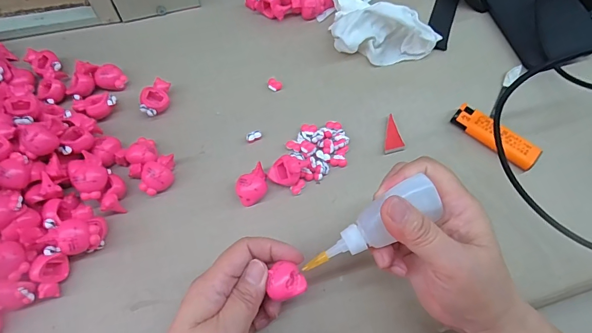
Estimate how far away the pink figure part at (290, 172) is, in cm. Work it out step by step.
Endpoints: (294, 156), (278, 184)
True span ≈ 2.7 cm
Span in the image = sqrt((294 - 278)^2 + (184 - 156)^2) = 32 px
Focal length ≈ 380 px
Distance = focal length * true span / span in the image = 380 * 2.7 / 32 = 32.1 cm
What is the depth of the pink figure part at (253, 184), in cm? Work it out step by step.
Endpoints: (238, 197), (266, 175)
True span ≈ 3.0 cm
Span in the image = sqrt((266 - 238)^2 + (197 - 175)^2) = 36 px
Distance = focal length * true span / span in the image = 380 * 3.0 / 36 = 31.7 cm
